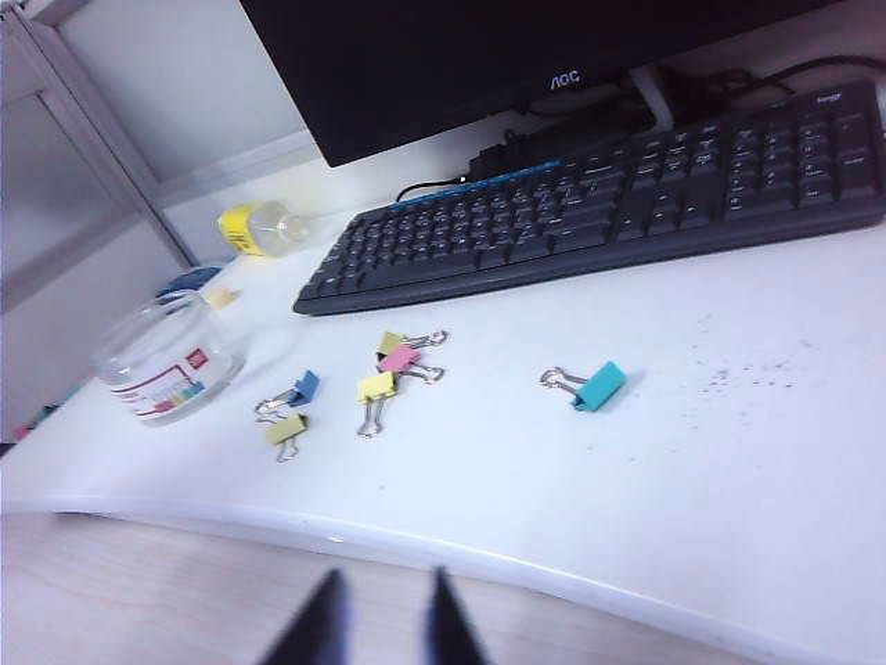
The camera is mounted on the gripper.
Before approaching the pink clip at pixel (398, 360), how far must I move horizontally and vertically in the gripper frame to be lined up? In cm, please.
3.2 centimeters to the left, then 15.1 centimeters down
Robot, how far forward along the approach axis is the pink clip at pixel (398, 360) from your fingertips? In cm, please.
27.8 centimeters
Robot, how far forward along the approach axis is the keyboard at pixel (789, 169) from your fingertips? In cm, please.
30.4 centimeters
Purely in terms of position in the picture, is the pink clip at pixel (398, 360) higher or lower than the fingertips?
higher
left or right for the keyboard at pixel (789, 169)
right
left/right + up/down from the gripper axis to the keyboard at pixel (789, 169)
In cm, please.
19.9 centimeters to the right, then 3.1 centimeters down
